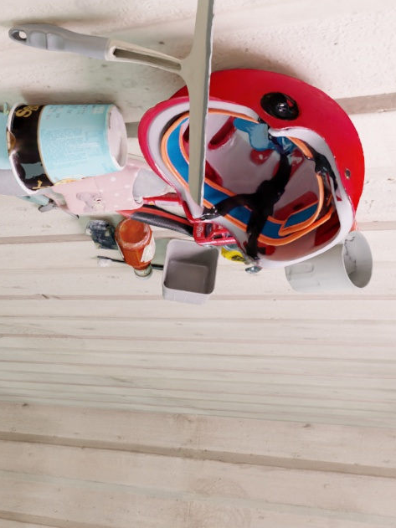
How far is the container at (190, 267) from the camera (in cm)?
133.4
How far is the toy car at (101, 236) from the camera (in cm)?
127.8
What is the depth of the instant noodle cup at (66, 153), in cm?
91.6
